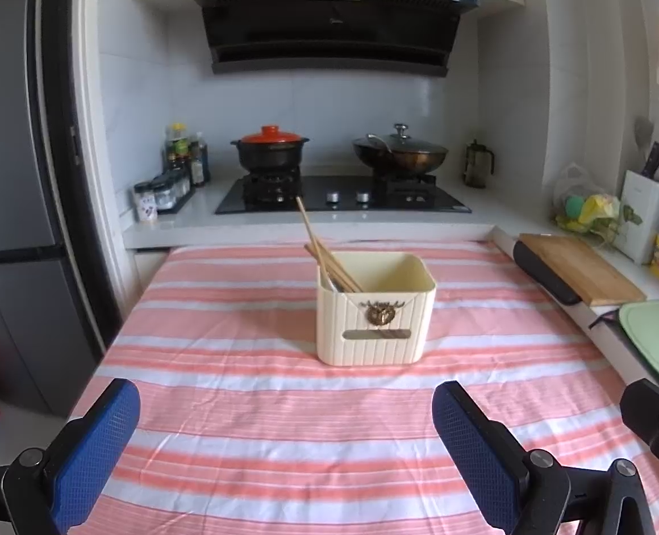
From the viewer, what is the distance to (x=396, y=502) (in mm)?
303

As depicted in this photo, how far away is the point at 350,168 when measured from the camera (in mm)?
1391

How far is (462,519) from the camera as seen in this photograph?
280 millimetres

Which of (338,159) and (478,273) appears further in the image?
(338,159)

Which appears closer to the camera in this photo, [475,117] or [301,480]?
[301,480]

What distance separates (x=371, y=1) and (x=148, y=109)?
32.92 inches

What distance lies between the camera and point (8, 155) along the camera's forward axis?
62.1 cm

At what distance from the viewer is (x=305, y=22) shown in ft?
3.22

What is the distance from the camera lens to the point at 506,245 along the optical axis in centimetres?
86.0

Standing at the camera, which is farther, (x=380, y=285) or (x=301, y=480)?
(x=380, y=285)

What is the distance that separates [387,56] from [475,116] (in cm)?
47.1

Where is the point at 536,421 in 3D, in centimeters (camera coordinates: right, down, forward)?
(29.5, 20.4, 39.1)

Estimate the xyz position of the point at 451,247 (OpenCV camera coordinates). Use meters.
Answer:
(0.326, -0.053, 0.892)

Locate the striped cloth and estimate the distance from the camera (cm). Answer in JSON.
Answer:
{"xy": [287, 504], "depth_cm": 30.1}

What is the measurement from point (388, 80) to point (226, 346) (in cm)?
120.4

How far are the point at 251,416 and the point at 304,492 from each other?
5.01 inches

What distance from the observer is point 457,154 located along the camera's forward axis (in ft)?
4.57

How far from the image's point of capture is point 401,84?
1257mm
